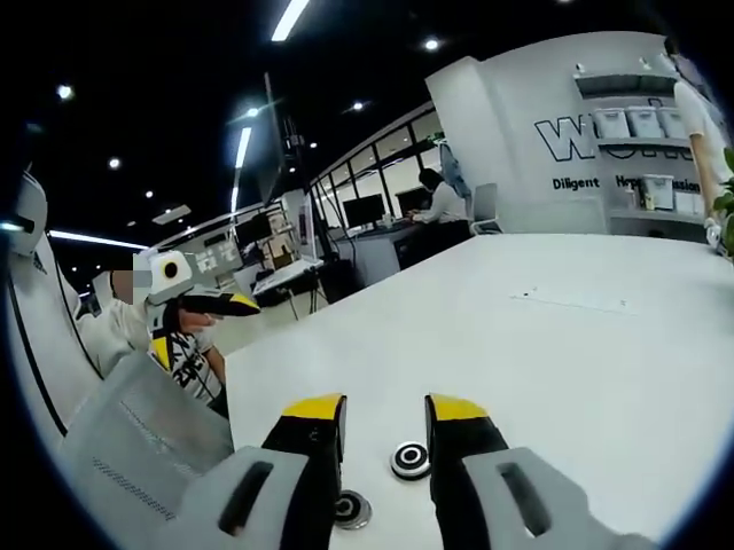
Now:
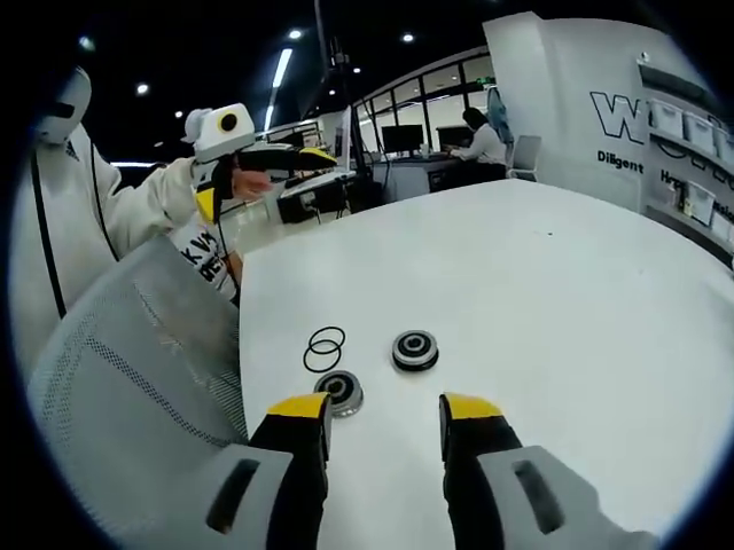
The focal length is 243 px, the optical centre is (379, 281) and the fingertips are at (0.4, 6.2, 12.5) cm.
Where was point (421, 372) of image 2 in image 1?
[420, 480]
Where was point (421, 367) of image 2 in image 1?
[420, 476]
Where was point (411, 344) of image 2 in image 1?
[407, 457]
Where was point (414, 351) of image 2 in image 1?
[411, 463]
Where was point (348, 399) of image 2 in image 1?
[356, 517]
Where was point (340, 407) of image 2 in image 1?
[351, 523]
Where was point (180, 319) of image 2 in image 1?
[174, 434]
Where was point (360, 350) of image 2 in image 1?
[362, 464]
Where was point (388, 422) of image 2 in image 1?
[398, 527]
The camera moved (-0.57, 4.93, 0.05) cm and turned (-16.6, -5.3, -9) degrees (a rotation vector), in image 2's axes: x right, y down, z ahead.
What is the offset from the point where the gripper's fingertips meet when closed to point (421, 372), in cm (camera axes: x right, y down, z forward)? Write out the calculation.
Same point in image 1: (420, 480)
Lens distortion: too large to triangulate
Estimated depth ≈ 20.9 cm
Right of the camera ≈ 3.8 cm
Down from the camera ≈ 8.4 cm
From the fingertips = (right, down, depth) − fingertips = (3.8, 8.4, 20.9) − (0.4, 6.2, 12.5) = (3.4, 2.2, 8.4) cm
Between the fingers? no
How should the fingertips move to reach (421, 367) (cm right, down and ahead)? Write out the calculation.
Same point in image 1: (420, 476)
Lens distortion: too large to triangulate
Estimated depth ≈ 20.4 cm
Right of the camera ≈ 3.7 cm
Down from the camera ≈ 7.7 cm
From the fingertips = (right, down, depth) − fingertips = (3.7, 7.7, 20.4) − (0.4, 6.2, 12.5) = (3.3, 1.5, 7.9) cm
Between the fingers? no
